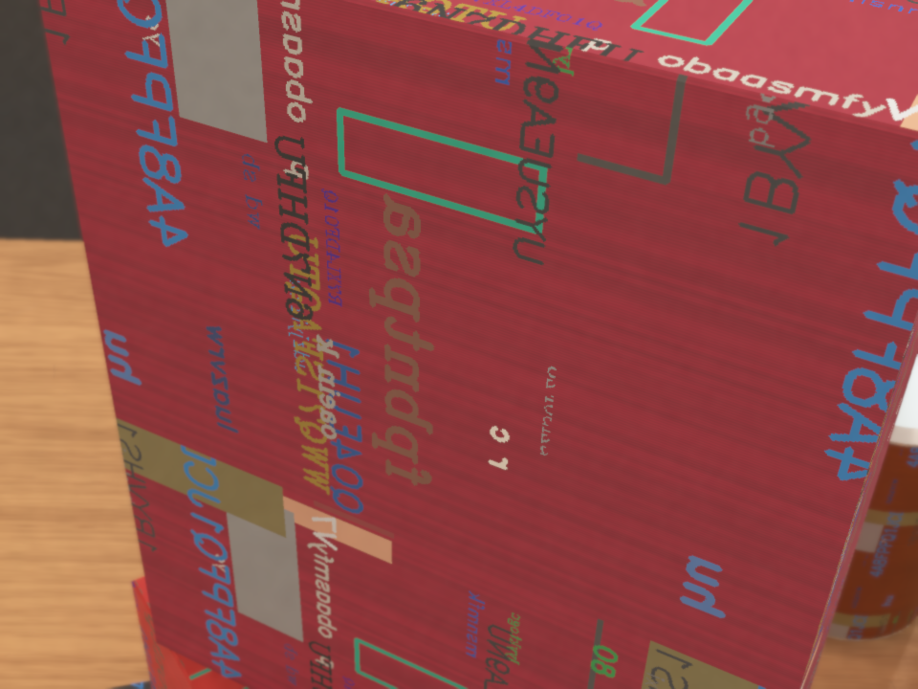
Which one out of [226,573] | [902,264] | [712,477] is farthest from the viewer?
[226,573]

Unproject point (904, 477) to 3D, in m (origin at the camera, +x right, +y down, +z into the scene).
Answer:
(0.154, 0.046, 0.427)

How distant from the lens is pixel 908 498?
433 mm

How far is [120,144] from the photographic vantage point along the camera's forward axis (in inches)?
9.84

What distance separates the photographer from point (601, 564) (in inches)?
9.75

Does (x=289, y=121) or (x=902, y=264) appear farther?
(x=289, y=121)

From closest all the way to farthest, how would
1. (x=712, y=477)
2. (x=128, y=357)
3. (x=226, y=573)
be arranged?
(x=712, y=477)
(x=128, y=357)
(x=226, y=573)

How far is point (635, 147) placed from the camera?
19.3cm

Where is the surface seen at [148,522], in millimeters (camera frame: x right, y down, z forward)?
(-81, 47, 322)

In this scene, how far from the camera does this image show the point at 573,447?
0.769ft

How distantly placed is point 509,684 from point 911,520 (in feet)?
0.712

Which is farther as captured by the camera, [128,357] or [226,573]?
[226,573]

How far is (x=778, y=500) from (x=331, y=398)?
95mm

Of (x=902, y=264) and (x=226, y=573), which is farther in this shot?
(x=226, y=573)

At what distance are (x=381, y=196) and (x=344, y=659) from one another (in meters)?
0.139

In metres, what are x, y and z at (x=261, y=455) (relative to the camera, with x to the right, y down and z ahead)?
(-0.045, 0.026, 0.283)

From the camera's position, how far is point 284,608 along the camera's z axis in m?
0.312

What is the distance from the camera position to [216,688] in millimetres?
344

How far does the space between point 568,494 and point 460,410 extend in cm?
2.7

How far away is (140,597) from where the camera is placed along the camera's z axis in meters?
0.370

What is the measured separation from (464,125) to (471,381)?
5.4cm

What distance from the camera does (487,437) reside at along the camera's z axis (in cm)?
24.4

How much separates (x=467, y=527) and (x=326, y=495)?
3.7 centimetres
